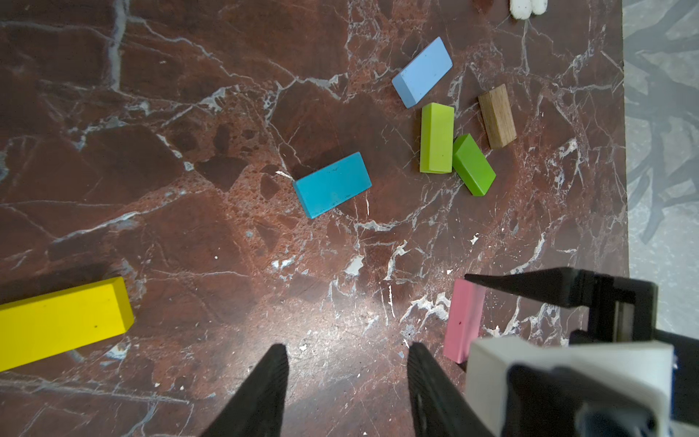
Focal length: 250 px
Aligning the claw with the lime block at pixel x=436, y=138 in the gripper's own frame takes 9 centimeters right and 4 centimeters up.
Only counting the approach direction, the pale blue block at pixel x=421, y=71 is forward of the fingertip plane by 20 centimeters.
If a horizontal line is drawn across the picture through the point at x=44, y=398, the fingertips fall above it.
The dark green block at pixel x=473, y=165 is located 24 centimeters from the end effector's fingertips.
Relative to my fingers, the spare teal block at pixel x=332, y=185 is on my left.
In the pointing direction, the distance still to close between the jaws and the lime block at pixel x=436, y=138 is 18 centimeters.
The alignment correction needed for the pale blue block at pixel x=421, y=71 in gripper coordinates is 7 centimeters right and 10 centimeters up.
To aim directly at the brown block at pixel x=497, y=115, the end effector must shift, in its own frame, up.
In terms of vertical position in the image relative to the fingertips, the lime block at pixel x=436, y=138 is further up.
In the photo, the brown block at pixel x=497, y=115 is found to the right of the gripper.
